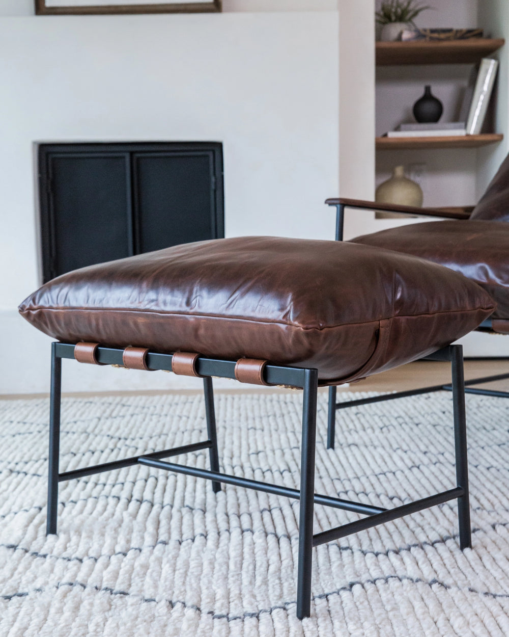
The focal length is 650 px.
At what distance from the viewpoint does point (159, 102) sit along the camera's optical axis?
98.3 inches

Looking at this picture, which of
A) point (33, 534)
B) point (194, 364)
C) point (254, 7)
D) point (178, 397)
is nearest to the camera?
point (194, 364)

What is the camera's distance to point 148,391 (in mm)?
2408

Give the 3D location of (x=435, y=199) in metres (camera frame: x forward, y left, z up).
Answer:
(3.25, -0.90, 0.59)

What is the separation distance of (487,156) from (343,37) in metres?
0.90

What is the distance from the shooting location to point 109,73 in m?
2.48

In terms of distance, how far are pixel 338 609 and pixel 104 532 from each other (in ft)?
1.46

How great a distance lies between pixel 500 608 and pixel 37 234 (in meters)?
2.17

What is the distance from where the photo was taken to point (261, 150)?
2.52 m

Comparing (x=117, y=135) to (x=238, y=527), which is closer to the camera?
(x=238, y=527)

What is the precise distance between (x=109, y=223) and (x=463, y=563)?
2.01 metres

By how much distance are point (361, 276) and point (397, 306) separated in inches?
2.6

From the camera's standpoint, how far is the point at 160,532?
1099mm

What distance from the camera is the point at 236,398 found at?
2.15 m

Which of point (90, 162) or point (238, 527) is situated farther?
point (90, 162)

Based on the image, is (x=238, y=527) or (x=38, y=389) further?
(x=38, y=389)

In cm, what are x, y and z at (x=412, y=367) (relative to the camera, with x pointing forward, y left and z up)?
(274, -66, -20)

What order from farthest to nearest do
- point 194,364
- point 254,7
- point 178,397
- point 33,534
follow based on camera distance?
point 254,7 > point 178,397 > point 33,534 > point 194,364

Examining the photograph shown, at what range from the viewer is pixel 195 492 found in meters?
1.29

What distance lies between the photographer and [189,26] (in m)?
2.46

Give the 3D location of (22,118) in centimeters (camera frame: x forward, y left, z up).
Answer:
(249, 88, 76)

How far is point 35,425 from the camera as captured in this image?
187 cm

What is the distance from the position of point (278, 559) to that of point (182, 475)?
0.44 metres
